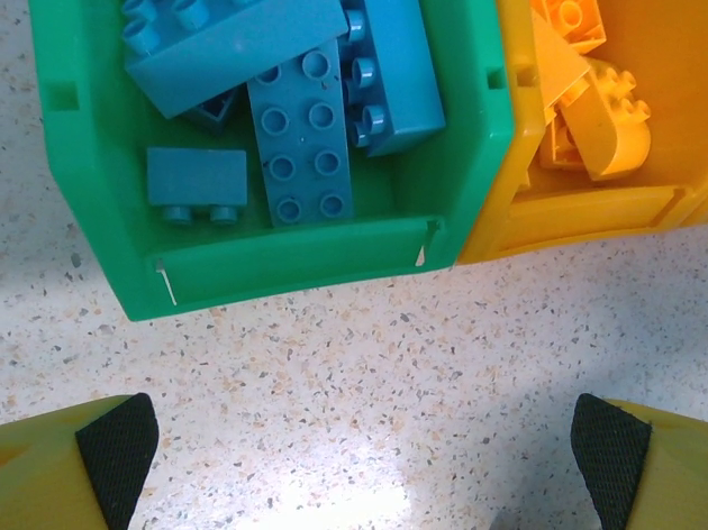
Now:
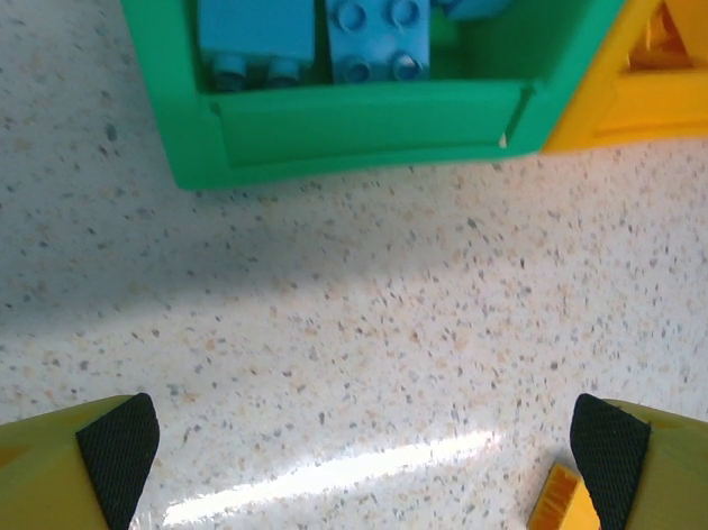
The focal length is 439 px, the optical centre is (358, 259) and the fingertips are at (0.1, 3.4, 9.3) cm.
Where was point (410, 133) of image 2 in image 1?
[335, 263]
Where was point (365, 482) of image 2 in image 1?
out of view
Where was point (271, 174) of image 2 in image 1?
[214, 303]
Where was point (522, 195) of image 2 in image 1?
[450, 289]
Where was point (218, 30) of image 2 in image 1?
[164, 188]
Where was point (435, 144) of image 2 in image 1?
[358, 268]
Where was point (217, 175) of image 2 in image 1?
[165, 310]
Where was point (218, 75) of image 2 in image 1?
[168, 221]
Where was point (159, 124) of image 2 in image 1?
[107, 274]
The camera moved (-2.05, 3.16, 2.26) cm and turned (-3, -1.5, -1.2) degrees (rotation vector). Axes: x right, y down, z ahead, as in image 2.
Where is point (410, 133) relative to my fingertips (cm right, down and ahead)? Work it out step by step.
Match in image 1: (335, 263)
Lens distortion: small
Without the rotation = (335, 263) rotated by (3, 1.5, 1.2) degrees = (347, 240)
Disparity in y = 240 - 133 = 107 px
Pixels from centre = 240 - 259 = -19 px
Depth = (focal length * move down - pixels from centre * move ahead) / disparity = (439 * 3.16 - (-19) * 2.26) / 107 = (1387.24 - (-42.94)) / 107 = 1430.18 / 107 = 13.4 cm
Right of the camera = (x - centre x) * depth / focal length = (410 - 358) * 13.4 / 439 = 1.6 cm
Down from the camera = (y - centre y) * depth / focal length = (133 - 259) * 13.4 / 439 = -3.8 cm
From the fingertips = (right, down, depth) - fingertips = (1.6, -3.8, 13.4) - (0.1, 3.4, 9.3) = (1.5, -7.2, 4.1) cm
Between the fingers? no
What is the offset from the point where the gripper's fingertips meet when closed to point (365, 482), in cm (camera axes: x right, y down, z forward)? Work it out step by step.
Match in image 1: out of view, so can't triangulate
Estimated depth ≈ 17.0 cm
Right of the camera = (x - centre x) * depth / focal length = (365 - 358) * 17.0 / 439 = 0.3 cm
Down from the camera = (y - centre y) * depth / focal length = (482 - 259) * 17.0 / 439 = 8.6 cm
From the fingertips = (right, down, depth) - fingertips = (0.3, 8.6, 17.0) - (0.1, 3.4, 9.3) = (0.2, 5.2, 7.7) cm
Between the fingers? no
